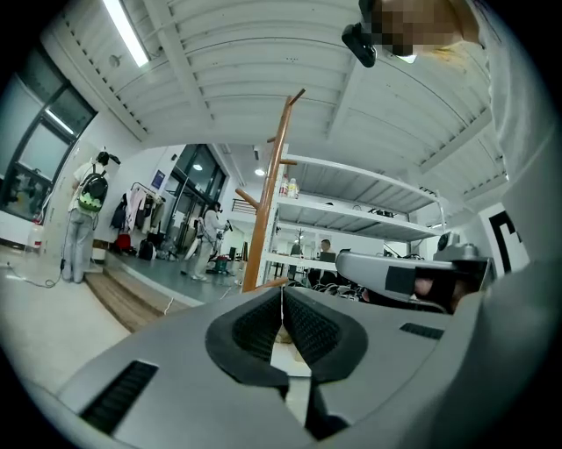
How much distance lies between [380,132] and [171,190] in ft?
18.004

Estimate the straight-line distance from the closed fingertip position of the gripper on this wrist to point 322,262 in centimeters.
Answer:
81.4

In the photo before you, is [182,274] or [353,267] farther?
[182,274]

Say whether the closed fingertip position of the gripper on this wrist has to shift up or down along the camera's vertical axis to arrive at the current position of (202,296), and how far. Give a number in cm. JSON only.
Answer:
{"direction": "down", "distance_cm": 97.1}

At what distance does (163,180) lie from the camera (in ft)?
9.231

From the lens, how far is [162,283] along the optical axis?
150.0 cm

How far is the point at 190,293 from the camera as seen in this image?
5.015ft

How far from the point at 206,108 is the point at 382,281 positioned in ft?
8.334

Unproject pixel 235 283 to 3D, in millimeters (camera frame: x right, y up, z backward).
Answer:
(-884, -1201, -2420)

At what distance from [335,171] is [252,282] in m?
1.197

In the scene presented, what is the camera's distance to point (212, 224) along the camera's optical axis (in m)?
2.277

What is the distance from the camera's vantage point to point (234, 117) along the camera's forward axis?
1.673 m

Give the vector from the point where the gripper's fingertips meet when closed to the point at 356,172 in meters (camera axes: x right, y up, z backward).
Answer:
(0.659, 0.505, -0.924)

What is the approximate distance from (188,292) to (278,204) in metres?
1.794

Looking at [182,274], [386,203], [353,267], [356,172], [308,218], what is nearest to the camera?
[353,267]

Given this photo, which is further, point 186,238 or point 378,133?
point 186,238

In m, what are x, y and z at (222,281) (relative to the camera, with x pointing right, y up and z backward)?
(-1.185, -1.207, -2.463)

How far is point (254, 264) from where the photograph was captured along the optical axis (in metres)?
0.302

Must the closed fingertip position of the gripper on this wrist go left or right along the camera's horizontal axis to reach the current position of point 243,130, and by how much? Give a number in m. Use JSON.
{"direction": "left", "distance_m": 0.573}

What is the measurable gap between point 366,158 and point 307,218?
1.619 m

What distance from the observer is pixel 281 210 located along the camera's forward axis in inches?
45.61

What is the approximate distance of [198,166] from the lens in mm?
4647

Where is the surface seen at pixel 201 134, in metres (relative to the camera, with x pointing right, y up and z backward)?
(-1.303, 1.472, -1.758)

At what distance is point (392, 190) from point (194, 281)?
126.82 inches

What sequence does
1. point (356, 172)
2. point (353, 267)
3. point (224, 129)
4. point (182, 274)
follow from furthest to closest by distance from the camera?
point (182, 274), point (224, 129), point (356, 172), point (353, 267)

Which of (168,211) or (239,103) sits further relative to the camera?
(168,211)

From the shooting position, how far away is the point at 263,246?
85.4cm
